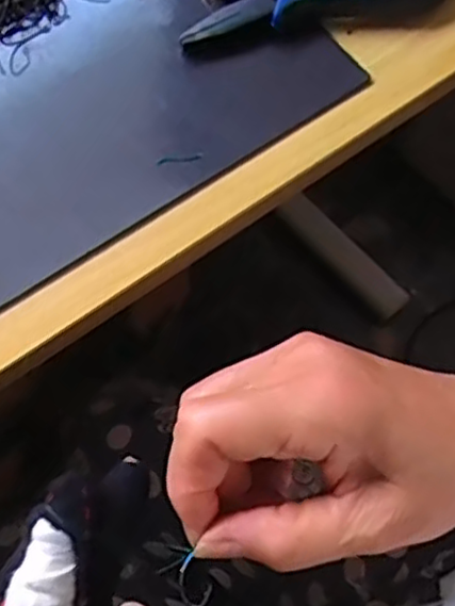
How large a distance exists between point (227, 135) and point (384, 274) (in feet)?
2.980

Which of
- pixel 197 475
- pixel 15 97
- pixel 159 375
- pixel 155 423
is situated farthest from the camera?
pixel 159 375

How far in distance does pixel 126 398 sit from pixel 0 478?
55.1 centimetres

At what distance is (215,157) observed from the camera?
29.6cm

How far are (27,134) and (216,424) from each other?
146 mm

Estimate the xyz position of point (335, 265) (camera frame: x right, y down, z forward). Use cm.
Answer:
(17.0, -5.9, 117.7)

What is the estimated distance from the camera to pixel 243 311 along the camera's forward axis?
1.136 meters

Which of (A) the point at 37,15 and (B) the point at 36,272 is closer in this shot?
(B) the point at 36,272

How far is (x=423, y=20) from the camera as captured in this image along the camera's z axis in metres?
0.326

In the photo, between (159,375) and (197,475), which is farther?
(159,375)

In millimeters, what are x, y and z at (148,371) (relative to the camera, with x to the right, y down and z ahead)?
(-119, 103, 1101)

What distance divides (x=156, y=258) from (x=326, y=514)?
4.36 inches

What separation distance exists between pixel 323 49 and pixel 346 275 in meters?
0.871

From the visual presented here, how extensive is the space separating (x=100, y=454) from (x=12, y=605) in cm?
34.4

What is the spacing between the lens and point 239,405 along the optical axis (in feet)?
0.771

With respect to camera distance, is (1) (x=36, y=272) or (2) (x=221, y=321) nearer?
(1) (x=36, y=272)

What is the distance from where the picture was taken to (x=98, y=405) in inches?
22.90

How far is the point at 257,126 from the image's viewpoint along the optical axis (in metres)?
0.303

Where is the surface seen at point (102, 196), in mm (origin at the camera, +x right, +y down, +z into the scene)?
(-49, -42, 285)

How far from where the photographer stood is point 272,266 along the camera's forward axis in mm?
1144

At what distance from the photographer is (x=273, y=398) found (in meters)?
0.236

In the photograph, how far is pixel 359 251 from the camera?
3.881ft

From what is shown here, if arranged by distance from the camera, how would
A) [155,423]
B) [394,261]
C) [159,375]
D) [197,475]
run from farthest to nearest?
[394,261]
[159,375]
[155,423]
[197,475]
